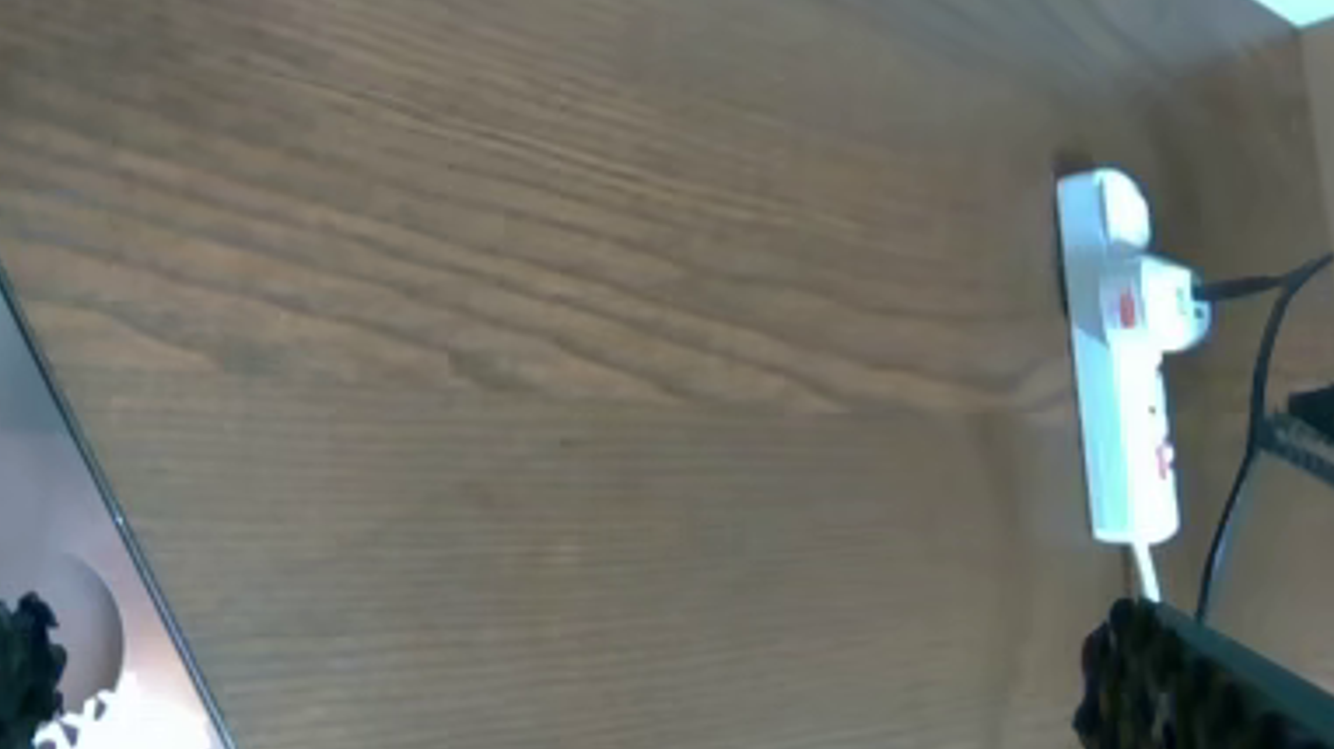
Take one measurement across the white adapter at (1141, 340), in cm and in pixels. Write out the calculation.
Physical span ≈ 20.1 cm
Endpoints: (1124, 177), (1163, 539)
Span in the image = √((1163 − 1124)² + (539 − 177)²) = 364 px
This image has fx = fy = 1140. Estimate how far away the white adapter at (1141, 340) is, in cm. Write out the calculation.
Distance = focal length × physical span ÷ span in the image = 1140 × 20.1 ÷ 364 = 63.0 cm
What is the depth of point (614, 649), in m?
0.400
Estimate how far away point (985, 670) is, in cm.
53.6
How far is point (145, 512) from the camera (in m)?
0.309
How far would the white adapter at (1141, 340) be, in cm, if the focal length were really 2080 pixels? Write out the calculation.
Distance = focal length × physical span ÷ span in the image = 2080 × 20.1 ÷ 364 = 114.9 cm
